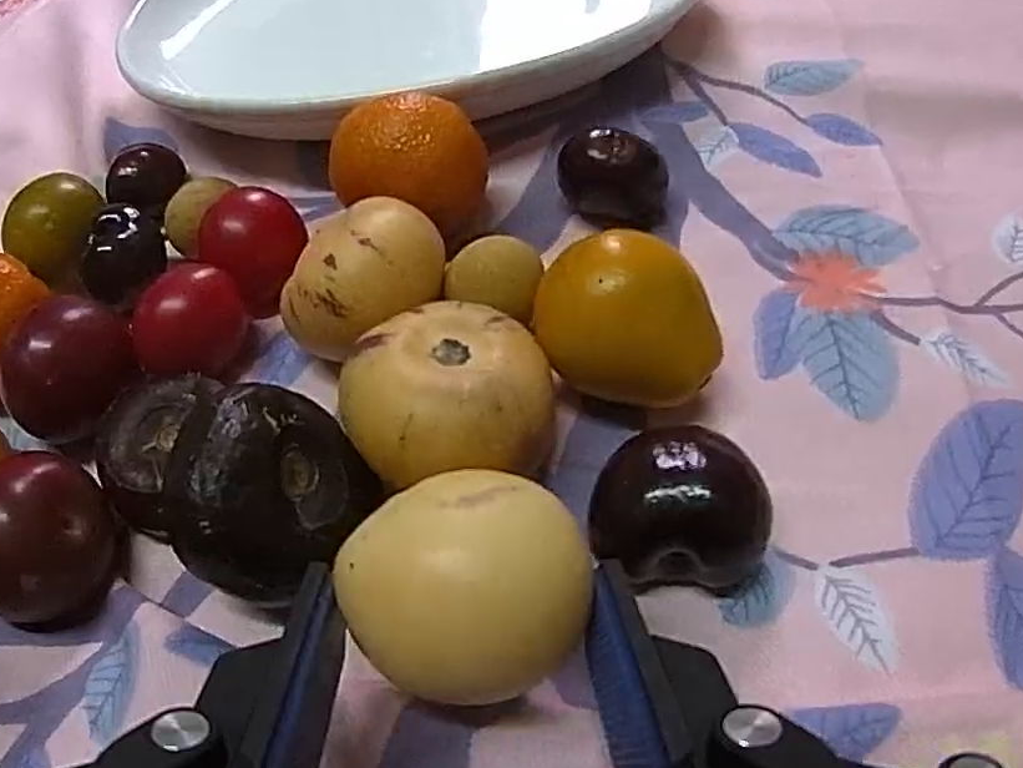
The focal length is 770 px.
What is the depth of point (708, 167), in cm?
22.7
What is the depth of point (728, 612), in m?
0.14
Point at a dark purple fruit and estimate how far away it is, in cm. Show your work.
Location: (677, 508)
Edges: (590, 500), (772, 514)
Size in the image = √((772 − 590)² + (514 − 500)²) = 183 px
Real size ≈ 3.5 cm
Depth = focal length × real size / size in the image = 770 × 3.5 / 183 = 14.7 cm
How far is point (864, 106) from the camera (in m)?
0.23
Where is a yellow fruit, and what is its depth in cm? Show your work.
Location: (628, 327)
Edges: (593, 236), (653, 406)
Size in the image = √((653 − 593)² + (406 − 236)²) = 180 px
Real size ≈ 3.9 cm
Depth = focal length × real size / size in the image = 770 × 3.9 / 180 = 16.7 cm
